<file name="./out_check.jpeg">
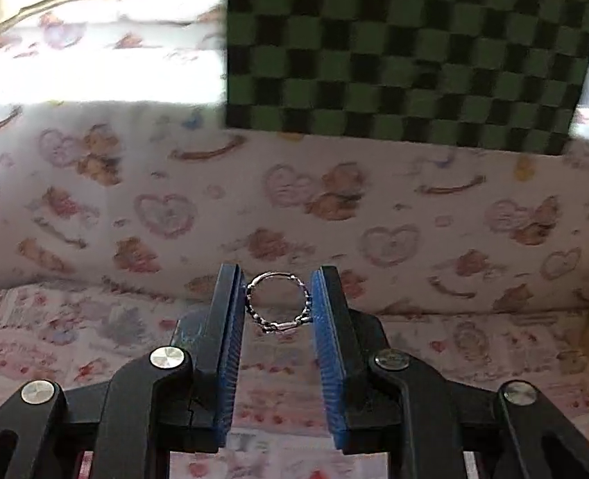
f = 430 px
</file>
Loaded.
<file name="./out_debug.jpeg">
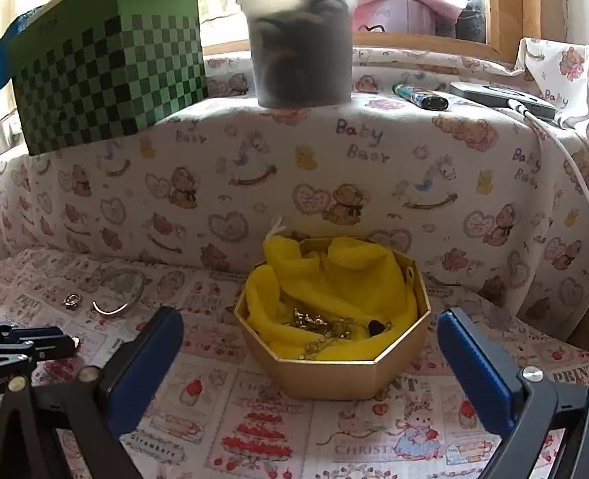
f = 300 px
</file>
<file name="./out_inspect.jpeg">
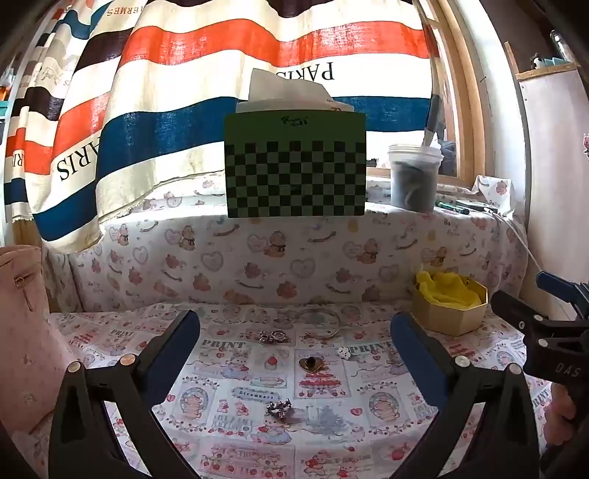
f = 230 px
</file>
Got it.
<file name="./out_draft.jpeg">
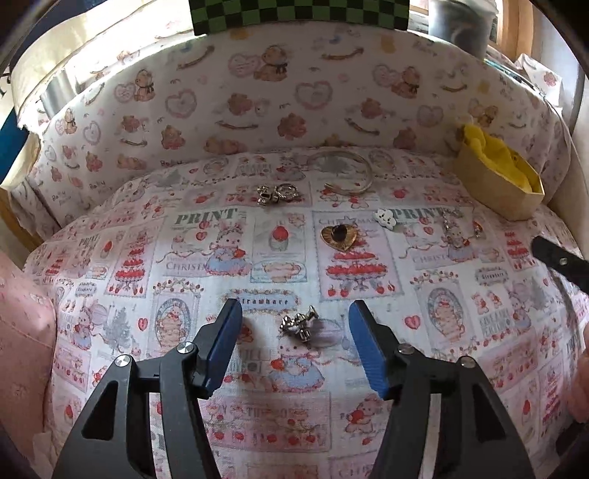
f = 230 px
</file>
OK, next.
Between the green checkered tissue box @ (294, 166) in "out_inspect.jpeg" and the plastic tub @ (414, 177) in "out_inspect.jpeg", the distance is 7.4 in.
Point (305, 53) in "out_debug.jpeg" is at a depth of 7.1 in.
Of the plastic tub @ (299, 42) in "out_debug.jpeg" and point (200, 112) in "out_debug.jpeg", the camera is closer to the plastic tub @ (299, 42) in "out_debug.jpeg".
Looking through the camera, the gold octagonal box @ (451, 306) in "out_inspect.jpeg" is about 9.3 in away.
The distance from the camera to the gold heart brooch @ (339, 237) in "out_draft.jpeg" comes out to 6.0 in.
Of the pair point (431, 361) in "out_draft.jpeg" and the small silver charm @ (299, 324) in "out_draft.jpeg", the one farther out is the small silver charm @ (299, 324) in "out_draft.jpeg".
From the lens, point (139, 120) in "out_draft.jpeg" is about 6.9 in away.
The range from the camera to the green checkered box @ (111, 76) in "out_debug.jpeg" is 6.5 in.
